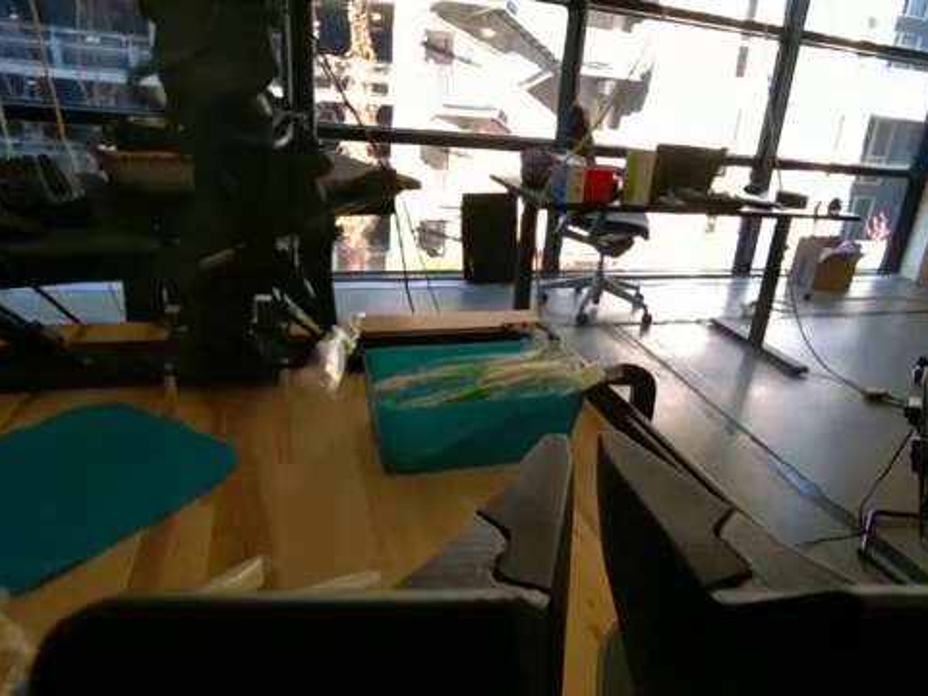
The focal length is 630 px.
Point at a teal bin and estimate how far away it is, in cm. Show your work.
Location: (453, 435)
Opposite edges: (373, 412), (582, 397)
Span in the image = √((582 - 373)² + (412 - 397)²) = 210 px
Real span ≈ 17.5 cm
Distance = focal length · real span / span in the image = 630 · 17.5 / 210 = 52.5 cm
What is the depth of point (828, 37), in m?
4.044
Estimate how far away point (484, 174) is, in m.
3.652
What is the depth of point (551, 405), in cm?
54.1
